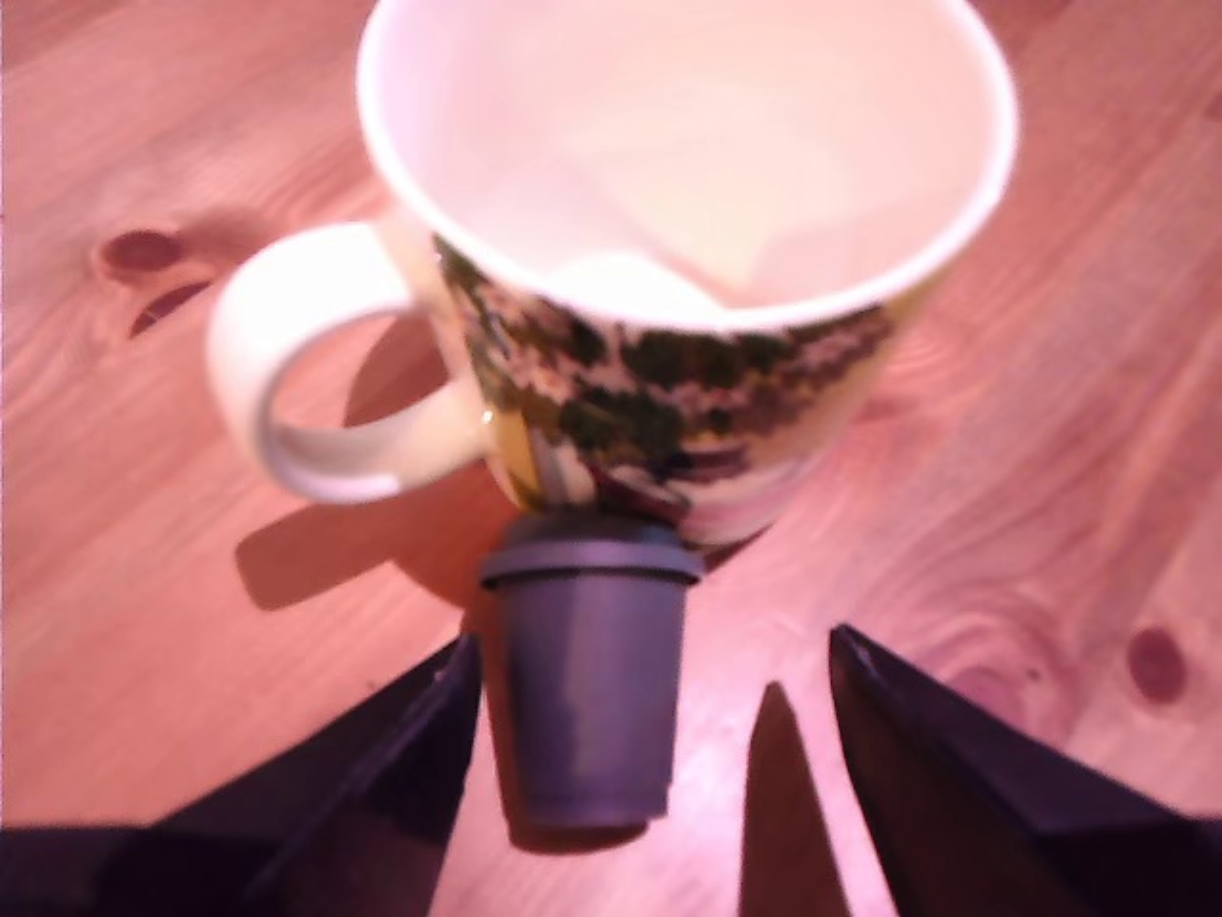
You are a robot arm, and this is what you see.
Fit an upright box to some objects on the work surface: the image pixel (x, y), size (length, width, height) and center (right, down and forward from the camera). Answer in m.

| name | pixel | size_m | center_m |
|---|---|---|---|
| dark gray plastic cup | [592, 606] | [0.041, 0.031, 0.035] | [-0.004, 0.034, 0.132] |

